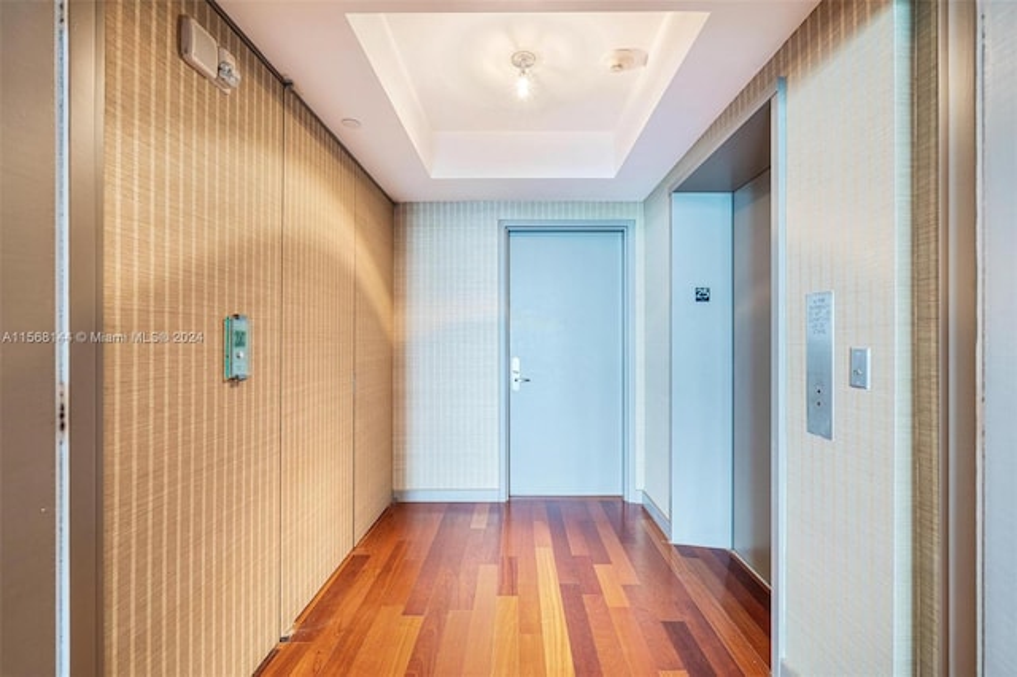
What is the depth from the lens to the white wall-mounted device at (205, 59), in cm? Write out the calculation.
Edge pixels: (178, 24), (240, 83)
Physical size across the line of sight ~ 25.8 cm
Apparent size = sqrt((240 - 178)**2 + (83 - 24)**2) = 86 px
Focal length ~ 460 px
Depth = focal length * physical size / apparent size = 460 * 25.8 / 86 = 138.0 cm
